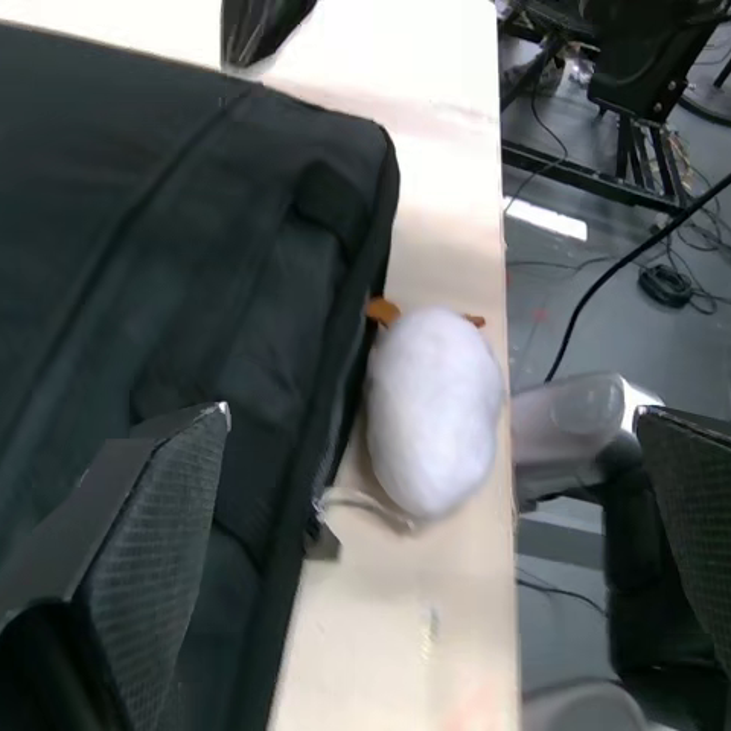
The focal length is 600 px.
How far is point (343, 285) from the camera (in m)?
0.258
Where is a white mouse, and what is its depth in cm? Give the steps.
Pixel: (436, 392)
Endpoints: (435, 308), (435, 517)
Span in pixels = 517 - 308 = 209 px
Actual span ≈ 9.2 cm
Distance = focal length * actual span / span in pixels = 600 * 9.2 / 209 = 26.4 cm
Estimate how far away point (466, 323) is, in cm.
27.4
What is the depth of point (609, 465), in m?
0.435
